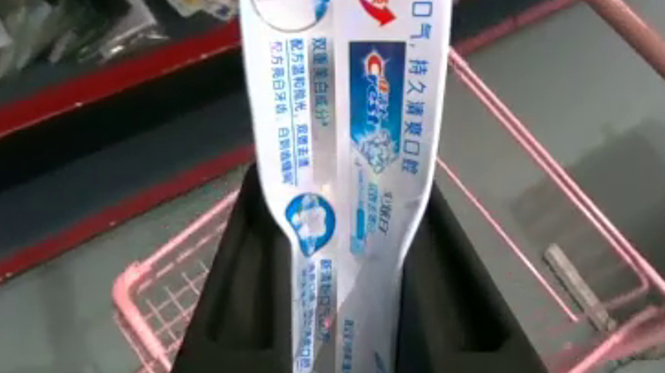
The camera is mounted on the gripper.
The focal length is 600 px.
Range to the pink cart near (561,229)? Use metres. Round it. about 1.7 m
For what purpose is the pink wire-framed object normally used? It is normally used to carry goods while shopping.
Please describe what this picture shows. A white and blue Crest package with Chinese text is held between dark gripper jaws above a pink metal cart, with dark, red-edged shelves at the left.
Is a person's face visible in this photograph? No, it is not.
